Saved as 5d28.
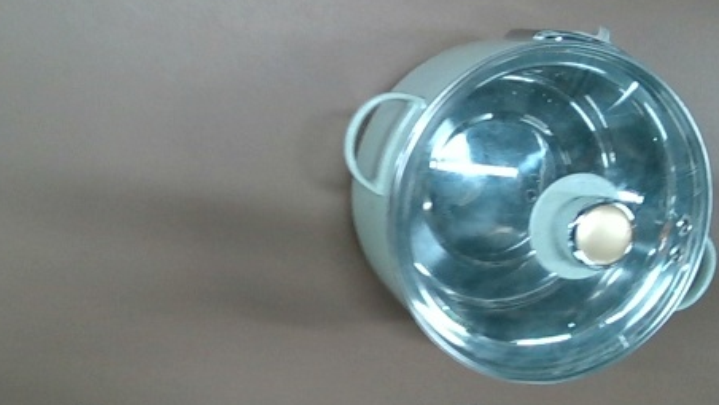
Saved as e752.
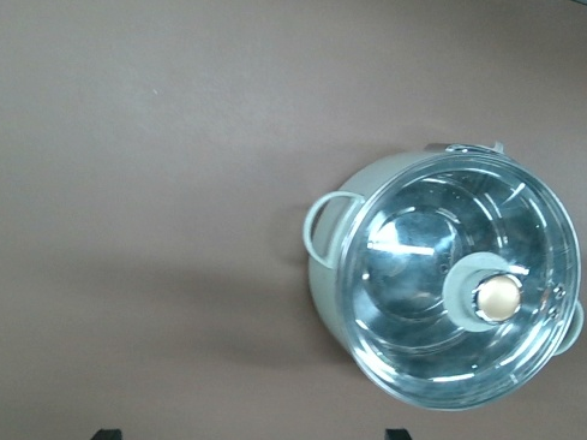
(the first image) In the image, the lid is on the right.
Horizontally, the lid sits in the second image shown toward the right.
